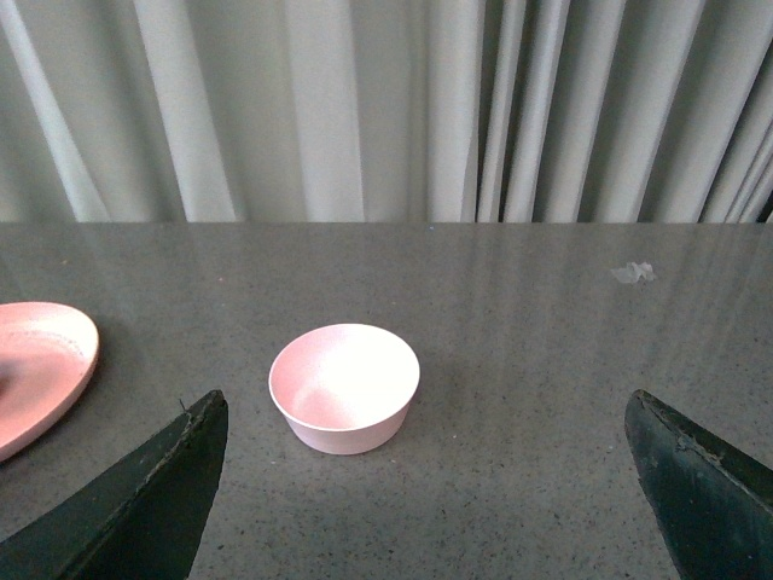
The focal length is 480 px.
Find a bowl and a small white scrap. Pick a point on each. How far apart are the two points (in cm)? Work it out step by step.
Bowl: pixel (344, 387), depth: about 43.2 cm
Small white scrap: pixel (634, 273), depth: about 59.6 cm
Offset in the image plane: about 36.3 cm
Depth offset = 59.6 - 43.2 = 16.4 cm
Straight-line distance = sqrt(offset in the image plane^2 + depth offset^2) = sqrt(36.3^2 + 16.4^2) = 39.8 cm
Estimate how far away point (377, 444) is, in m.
0.374
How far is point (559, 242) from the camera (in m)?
0.670
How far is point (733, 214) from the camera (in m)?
0.686
